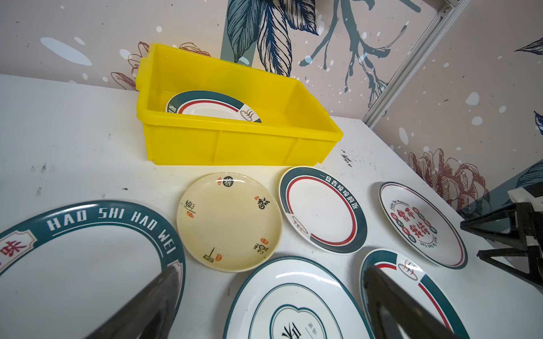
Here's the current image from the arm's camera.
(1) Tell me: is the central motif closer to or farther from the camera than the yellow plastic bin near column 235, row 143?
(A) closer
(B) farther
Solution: A
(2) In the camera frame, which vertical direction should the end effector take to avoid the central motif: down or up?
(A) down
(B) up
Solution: B
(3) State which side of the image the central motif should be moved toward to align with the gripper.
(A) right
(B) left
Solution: B
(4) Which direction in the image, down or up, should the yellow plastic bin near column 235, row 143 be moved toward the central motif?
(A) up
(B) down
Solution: B
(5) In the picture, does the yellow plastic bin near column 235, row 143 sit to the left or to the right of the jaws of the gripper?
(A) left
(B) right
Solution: A
